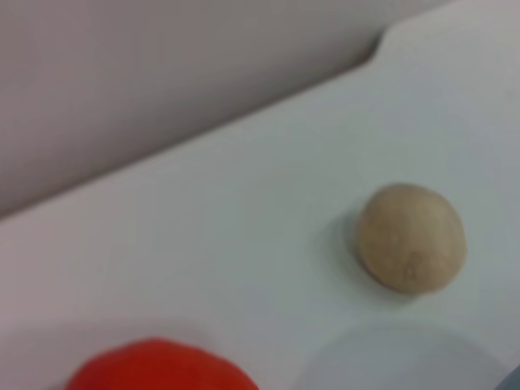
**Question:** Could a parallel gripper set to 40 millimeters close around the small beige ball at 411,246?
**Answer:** no

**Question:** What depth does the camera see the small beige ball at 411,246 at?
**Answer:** about 0.312 meters

